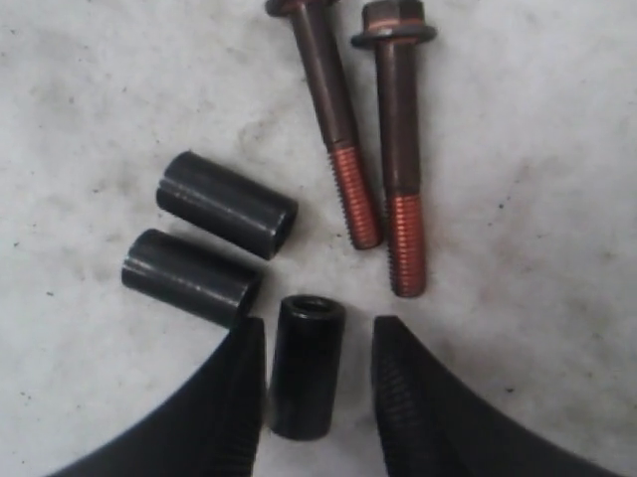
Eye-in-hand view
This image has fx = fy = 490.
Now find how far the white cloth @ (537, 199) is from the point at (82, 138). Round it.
13 centimetres
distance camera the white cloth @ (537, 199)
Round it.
12 centimetres
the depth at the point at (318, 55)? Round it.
12 centimetres
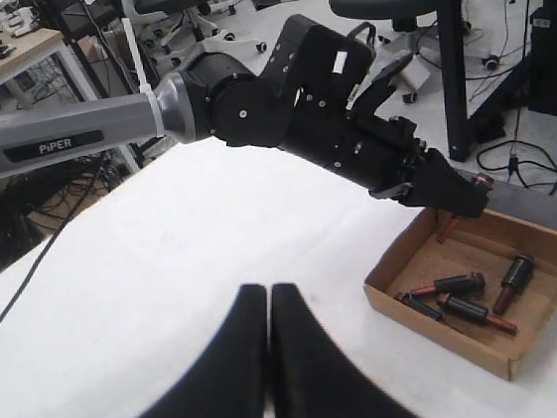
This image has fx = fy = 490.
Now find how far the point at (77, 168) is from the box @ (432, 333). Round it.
194 centimetres
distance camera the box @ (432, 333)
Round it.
49 centimetres
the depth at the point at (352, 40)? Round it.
38 centimetres
